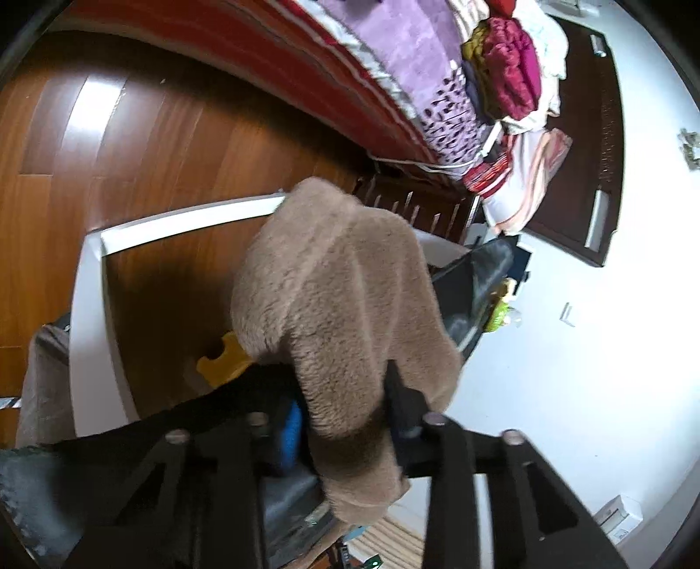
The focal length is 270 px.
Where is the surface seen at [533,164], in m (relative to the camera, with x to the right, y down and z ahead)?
(0.815, -0.574, 0.824)

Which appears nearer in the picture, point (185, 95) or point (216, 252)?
point (185, 95)

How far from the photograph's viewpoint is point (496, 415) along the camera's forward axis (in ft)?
3.73

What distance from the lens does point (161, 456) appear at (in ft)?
0.17

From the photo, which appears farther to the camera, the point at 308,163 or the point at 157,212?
the point at 308,163

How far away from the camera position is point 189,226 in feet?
2.22

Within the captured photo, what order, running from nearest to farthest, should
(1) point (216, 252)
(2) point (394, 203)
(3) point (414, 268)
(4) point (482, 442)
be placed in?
(4) point (482, 442), (3) point (414, 268), (1) point (216, 252), (2) point (394, 203)

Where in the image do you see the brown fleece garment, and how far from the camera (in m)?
(346, 298), 0.102 m

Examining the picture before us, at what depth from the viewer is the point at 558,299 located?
3.159 ft

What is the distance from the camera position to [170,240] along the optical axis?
658mm

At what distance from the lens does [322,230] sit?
0.347 ft

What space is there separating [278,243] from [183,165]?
714 millimetres

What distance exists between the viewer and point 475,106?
49.9cm

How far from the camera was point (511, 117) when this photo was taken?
0.51 meters

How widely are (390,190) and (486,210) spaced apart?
0.42m

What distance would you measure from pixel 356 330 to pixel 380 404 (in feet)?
0.10

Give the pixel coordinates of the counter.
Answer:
(473, 280)

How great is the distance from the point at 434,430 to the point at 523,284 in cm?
130.1

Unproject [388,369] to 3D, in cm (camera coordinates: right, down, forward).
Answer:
(2.0, 3.1, 11.3)
